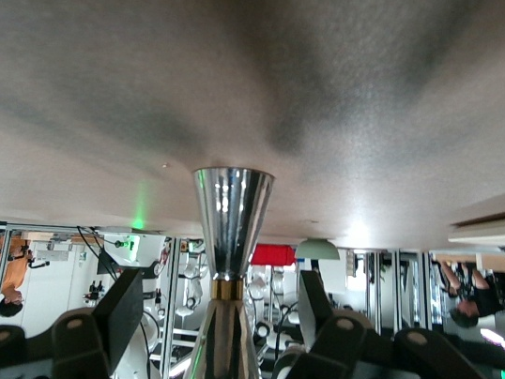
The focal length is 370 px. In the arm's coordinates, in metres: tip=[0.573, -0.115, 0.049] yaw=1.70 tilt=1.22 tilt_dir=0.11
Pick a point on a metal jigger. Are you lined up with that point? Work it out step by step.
Metal jigger: at (233, 214)
Spot straight below the gripper: (219, 299)
Offset right in the image ≈ 0.005 m
Offset up in the image ≈ 0.016 m
Image right, in the arm's axes = (cos(yaw), sin(yaw)) = (cos(1.70), sin(1.70)) = (-0.129, 0.992)
Image up, in the arm's axes = (-sin(yaw), cos(yaw)) = (-0.992, -0.129)
Move = offset right · image right + offset up · image up = 0.005 · (-0.129, 0.992) + 0.016 · (-0.992, -0.129) = (-0.017, 0.003) m
Goal = tip + move = (0.573, -0.115) + (-0.017, 0.003) = (0.556, -0.112) m
Distance to move = √((-0.017)² + 0.003²) = 0.017 m
Lined up (within 0.02 m)? 0.017 < 0.02, so yes
